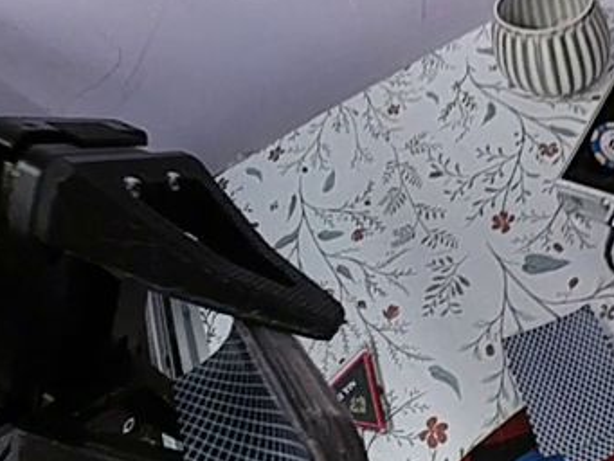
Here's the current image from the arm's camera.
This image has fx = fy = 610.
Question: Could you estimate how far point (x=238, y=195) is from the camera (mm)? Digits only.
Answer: 587

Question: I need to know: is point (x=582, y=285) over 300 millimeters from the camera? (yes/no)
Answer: yes

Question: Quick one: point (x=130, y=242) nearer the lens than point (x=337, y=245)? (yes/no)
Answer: yes

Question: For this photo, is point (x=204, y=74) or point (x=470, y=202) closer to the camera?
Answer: point (x=470, y=202)

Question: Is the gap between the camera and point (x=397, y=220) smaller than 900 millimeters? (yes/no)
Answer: yes

